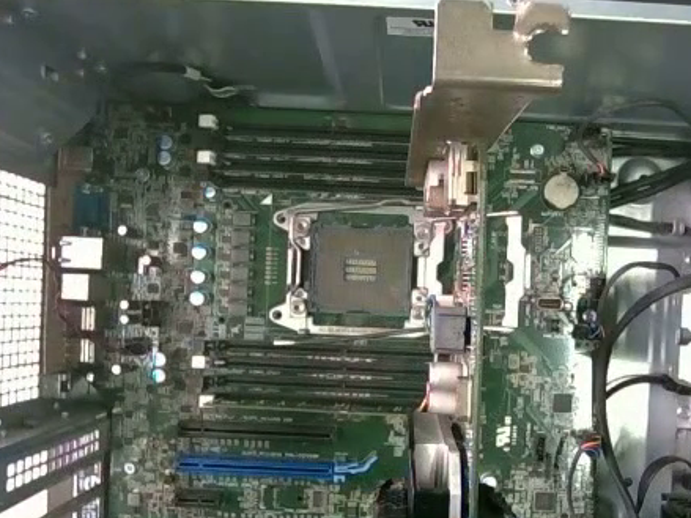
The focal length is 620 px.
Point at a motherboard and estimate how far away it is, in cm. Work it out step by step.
Pixel: (269, 288)
Endpoints: (80, 360), (594, 345)
Span in pixels = √((594 - 80)² + (360 - 345)²) = 514 px
True span ≈ 29.3 cm
Distance from the camera = focal length · true span / span in pixels = 620 · 29.3 / 514 = 35.3 cm
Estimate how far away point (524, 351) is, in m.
0.360
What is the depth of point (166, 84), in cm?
32.3
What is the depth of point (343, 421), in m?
0.359
